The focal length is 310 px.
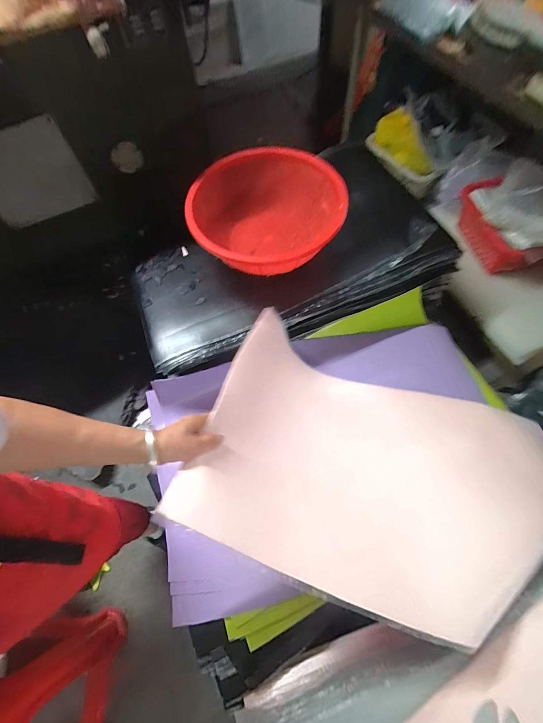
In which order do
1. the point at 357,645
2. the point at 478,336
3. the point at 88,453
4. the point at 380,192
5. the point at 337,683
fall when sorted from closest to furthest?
the point at 88,453, the point at 337,683, the point at 357,645, the point at 478,336, the point at 380,192

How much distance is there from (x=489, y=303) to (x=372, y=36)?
102.4 centimetres

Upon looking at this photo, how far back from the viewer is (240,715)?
0.601 metres

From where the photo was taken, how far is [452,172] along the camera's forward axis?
3.674ft

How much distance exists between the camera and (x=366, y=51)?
3.726 feet

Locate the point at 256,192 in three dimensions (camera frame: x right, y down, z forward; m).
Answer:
(-0.044, -0.492, 0.888)

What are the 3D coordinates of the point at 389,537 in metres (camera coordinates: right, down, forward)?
(0.258, 0.384, 0.665)

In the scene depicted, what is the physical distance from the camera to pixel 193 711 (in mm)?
794

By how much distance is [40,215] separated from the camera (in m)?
1.096

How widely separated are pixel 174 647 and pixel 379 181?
169.8cm

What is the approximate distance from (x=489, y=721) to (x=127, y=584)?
2.958 feet

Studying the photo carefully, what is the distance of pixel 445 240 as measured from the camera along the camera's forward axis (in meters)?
0.838

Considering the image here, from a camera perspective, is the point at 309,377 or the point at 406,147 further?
the point at 406,147

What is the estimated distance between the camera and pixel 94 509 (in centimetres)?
59.2

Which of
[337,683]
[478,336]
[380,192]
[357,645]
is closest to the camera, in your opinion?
[337,683]

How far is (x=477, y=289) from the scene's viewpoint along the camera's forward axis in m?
1.052

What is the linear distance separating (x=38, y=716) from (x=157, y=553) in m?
0.463

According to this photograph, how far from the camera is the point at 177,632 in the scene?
0.880 meters

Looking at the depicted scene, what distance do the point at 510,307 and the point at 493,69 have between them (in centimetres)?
66.1

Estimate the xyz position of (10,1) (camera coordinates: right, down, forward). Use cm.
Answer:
(-42.5, -58.5, 49.6)

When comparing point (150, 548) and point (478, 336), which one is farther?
point (478, 336)

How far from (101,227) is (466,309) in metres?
1.352

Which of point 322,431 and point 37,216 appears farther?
point 37,216
